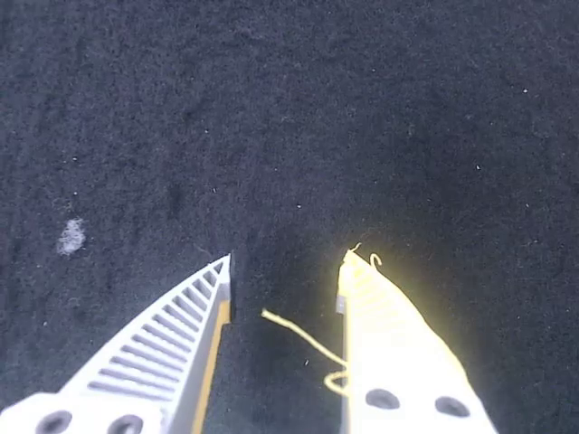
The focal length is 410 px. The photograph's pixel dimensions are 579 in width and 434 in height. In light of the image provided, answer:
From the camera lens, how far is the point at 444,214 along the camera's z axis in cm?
17.4

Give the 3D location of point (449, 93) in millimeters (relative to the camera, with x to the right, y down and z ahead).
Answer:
(77, -53, 186)

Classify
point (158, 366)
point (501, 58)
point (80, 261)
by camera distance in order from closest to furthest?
point (158, 366), point (80, 261), point (501, 58)

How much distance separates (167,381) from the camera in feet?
0.279

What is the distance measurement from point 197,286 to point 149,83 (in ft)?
0.313

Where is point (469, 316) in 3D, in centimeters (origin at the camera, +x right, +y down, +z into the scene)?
(7.7, 4.2, 16.7)

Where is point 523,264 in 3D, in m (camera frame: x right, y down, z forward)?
(0.103, 0.023, 0.174)

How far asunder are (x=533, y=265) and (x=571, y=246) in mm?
21

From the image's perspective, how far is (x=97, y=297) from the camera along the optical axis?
0.152 meters

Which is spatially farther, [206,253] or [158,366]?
[206,253]

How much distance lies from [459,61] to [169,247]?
15.3 cm

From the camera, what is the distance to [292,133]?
17.3 cm

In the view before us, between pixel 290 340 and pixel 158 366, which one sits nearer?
pixel 158 366

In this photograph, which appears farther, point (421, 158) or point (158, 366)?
point (421, 158)

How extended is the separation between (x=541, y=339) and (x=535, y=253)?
1.38 inches

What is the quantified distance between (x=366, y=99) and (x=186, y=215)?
0.092m

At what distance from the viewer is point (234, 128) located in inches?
6.72

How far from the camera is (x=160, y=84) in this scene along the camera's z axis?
171 mm

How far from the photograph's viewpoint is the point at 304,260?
16.3 cm

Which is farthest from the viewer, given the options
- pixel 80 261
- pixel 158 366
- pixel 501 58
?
pixel 501 58

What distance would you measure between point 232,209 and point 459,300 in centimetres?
9.9

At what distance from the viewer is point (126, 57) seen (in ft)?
0.563

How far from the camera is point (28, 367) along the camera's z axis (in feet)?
0.476
